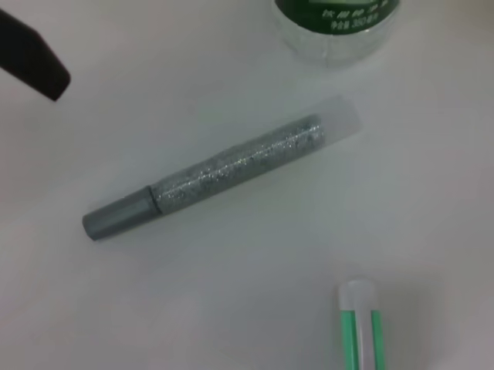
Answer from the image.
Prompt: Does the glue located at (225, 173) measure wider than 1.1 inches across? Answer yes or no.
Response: No

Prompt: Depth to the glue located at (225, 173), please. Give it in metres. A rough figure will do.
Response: 0.20 metres

